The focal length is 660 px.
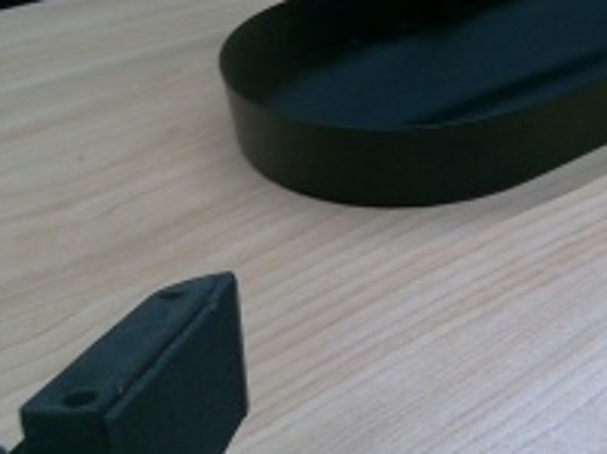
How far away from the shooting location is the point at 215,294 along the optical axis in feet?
0.309

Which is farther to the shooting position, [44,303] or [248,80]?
[248,80]

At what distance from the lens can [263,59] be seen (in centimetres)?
31.3

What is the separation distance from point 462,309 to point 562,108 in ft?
0.288

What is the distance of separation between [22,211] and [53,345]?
0.081m

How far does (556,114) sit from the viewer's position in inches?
8.81

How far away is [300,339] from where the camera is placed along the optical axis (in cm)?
19.0

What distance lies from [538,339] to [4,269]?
0.176m

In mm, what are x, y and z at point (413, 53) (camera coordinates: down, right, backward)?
(-86, 55, -331)

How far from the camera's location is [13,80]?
1.240 feet

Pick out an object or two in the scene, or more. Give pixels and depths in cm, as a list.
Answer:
- tray (474, 59): 31.9 cm

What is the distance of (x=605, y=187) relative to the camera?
0.222 metres

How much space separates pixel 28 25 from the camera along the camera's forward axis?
44.7 centimetres

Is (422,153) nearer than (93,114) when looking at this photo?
Yes

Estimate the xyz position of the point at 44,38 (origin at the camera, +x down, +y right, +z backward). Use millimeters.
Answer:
(-108, -145, -424)

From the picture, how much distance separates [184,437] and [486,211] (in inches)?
6.42

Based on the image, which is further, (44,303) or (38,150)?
(38,150)

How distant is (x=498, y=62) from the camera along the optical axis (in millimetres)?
312
